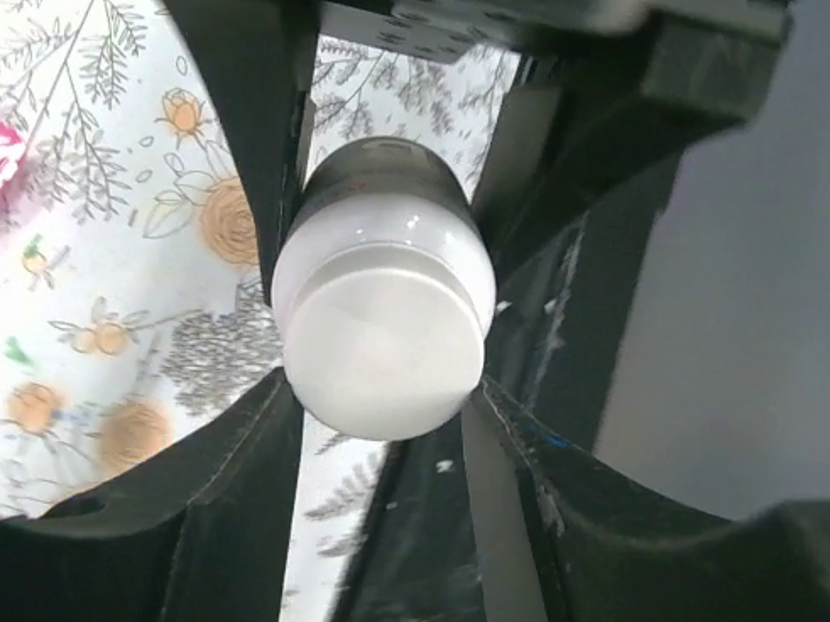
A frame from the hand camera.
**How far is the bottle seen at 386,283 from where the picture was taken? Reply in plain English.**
About 121 mm.

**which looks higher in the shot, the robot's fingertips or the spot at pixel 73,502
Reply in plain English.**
In the shot, the robot's fingertips appear higher than the spot at pixel 73,502.

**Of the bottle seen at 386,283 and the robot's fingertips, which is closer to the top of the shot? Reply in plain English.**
The bottle seen at 386,283 is closer to the top edge than the robot's fingertips.

